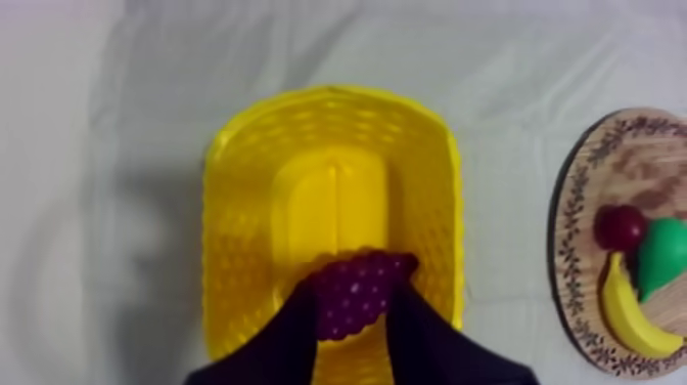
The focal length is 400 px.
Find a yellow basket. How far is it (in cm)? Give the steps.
Position in the image: (236, 256)
Opposite edges: (202, 227), (462, 213)
Apparent size = sqrt((462 - 202)^2 + (227 - 213)^2) = 260 px
Real size ≈ 18.9 cm
Depth = focal length * real size / apparent size = 400 * 18.9 / 260 = 29.1 cm
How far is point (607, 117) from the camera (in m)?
0.372
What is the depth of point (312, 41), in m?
0.412
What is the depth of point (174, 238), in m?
0.388
